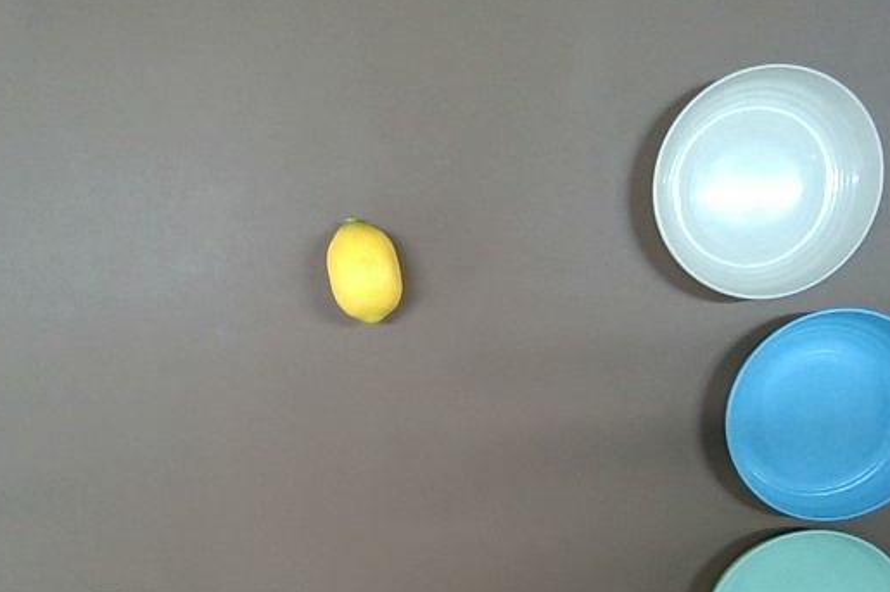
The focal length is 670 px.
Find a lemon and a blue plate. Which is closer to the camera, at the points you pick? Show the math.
Lemon: at (362, 263), depth ≈ 55.7 cm
Blue plate: at (823, 397), depth ≈ 61.9 cm
Comparison: 55.7 < 61.9
Answer: lemon
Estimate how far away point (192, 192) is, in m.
0.611
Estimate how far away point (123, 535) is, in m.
0.663
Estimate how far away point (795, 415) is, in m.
0.622
